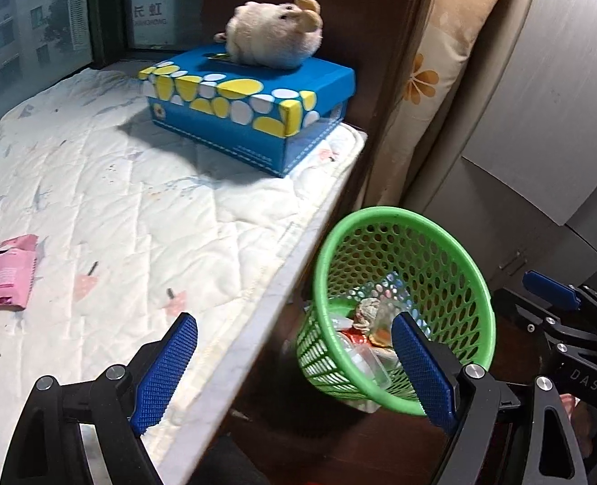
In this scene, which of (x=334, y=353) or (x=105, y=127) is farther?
(x=105, y=127)

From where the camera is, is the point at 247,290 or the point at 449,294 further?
the point at 449,294

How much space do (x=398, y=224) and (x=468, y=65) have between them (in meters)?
0.589

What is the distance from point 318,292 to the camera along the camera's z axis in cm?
26.7

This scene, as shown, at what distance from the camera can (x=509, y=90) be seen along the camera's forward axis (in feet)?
1.216

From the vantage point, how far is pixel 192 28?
66.1 cm

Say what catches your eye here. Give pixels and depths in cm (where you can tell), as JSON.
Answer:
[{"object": "flowered cushion", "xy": [437, 70], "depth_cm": 47.7}, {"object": "plush toy", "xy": [275, 33], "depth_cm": 20.8}, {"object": "pink wrapper", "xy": [2, 272]}, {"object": "green mesh basket", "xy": [450, 277]}, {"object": "blue tissue box", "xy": [248, 110], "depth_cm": 22.3}]

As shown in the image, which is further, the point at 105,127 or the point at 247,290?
the point at 105,127

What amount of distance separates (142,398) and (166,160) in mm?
278

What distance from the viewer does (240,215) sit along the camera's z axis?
0.806 feet

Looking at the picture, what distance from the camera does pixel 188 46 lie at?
532 mm

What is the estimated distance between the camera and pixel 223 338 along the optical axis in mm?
184

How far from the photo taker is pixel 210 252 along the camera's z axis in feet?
0.720

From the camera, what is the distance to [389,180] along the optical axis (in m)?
0.792

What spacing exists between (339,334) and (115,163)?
1.440ft

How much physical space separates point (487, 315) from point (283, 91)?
371 millimetres

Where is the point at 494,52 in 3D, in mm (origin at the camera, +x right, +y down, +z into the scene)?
(437, -418, 389)

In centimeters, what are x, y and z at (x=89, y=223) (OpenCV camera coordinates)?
(-20.7, -1.8, 21.9)
